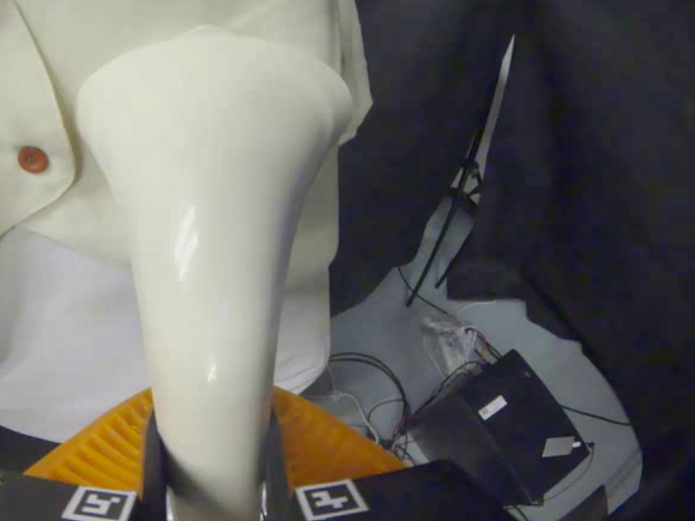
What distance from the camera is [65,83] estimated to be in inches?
4.51

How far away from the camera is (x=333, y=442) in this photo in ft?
0.344

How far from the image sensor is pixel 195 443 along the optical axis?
9.5 centimetres

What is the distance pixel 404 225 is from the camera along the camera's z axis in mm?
943

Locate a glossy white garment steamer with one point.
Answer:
(215, 262)

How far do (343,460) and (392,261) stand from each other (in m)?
0.988

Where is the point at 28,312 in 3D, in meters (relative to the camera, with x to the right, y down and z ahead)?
(-0.178, 0.040, 0.169)

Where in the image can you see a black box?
[502,430]

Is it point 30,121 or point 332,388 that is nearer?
point 30,121

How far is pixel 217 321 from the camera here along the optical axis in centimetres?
9.6

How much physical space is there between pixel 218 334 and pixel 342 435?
53 millimetres

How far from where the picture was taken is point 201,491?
0.093m

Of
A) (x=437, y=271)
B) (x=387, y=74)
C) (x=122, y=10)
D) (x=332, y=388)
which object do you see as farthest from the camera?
(x=437, y=271)

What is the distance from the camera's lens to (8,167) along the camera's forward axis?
123 millimetres

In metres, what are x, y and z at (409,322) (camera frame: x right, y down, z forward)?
(0.203, 0.222, 1.227)

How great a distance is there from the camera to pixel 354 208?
787 millimetres

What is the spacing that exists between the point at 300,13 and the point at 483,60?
65.2cm

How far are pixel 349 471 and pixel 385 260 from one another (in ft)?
3.128

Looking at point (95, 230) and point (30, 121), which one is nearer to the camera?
point (30, 121)
